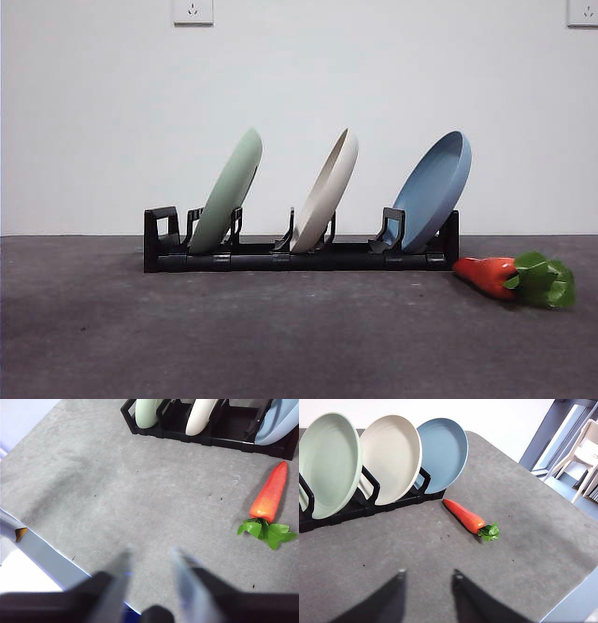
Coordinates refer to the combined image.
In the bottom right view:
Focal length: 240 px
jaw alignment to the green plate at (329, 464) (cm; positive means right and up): -19.8, 2.1
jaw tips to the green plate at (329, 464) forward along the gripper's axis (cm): 38.3
